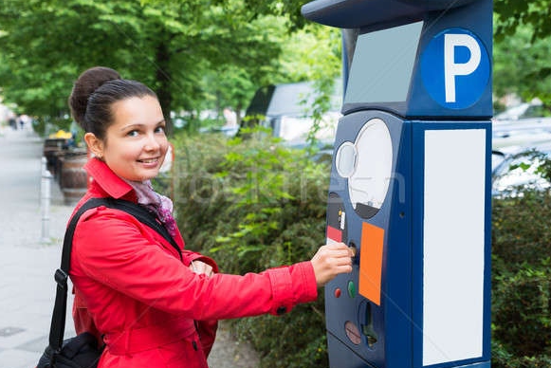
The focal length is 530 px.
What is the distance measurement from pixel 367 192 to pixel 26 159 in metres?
24.0

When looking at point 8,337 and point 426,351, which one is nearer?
point 426,351

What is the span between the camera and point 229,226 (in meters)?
5.12

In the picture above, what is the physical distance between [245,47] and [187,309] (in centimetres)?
1177

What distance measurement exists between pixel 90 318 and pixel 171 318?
309 mm

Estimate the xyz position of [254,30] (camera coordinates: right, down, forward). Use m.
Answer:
(-0.49, -3.60, 12.42)

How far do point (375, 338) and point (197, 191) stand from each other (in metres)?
4.52

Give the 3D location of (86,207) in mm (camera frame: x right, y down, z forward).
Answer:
(-603, 74, 1687)

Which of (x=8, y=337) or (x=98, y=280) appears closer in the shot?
(x=98, y=280)

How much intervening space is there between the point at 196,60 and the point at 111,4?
299 cm

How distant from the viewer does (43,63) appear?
42.0 ft

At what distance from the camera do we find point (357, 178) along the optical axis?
2031 millimetres

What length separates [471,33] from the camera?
1.88 meters

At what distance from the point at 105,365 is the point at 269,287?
0.61 metres

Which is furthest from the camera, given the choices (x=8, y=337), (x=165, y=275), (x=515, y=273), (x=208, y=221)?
(x=208, y=221)

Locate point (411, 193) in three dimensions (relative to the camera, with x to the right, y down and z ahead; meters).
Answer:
(0.47, 0.03, 1.84)

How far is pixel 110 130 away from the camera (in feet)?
5.65

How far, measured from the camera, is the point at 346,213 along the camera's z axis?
2081mm

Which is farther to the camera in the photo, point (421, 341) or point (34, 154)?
point (34, 154)

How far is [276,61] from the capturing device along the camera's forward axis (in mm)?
13297

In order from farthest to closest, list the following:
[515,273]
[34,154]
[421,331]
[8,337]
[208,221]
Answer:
[34,154], [208,221], [8,337], [515,273], [421,331]

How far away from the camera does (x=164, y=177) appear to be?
23.6 feet

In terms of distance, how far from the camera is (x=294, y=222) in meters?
4.40
